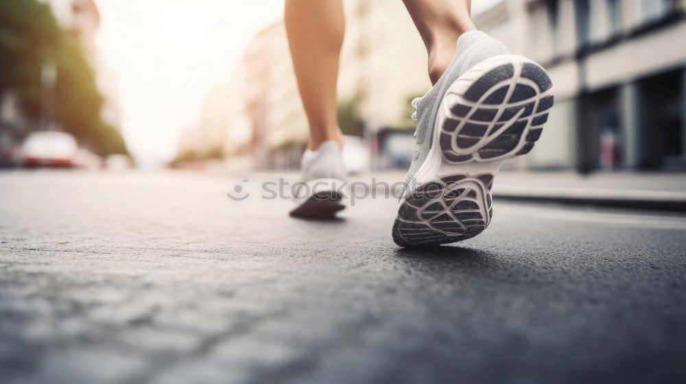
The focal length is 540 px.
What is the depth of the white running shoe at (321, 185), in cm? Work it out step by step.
Edge pixels: (328, 140), (328, 220)
Actual span across the view ≈ 35.7 cm
Apparent span = 220 - 140 = 80 px
Distance from the camera = focal length × actual span / apparent span = 540 × 35.7 / 80 = 241.0 cm
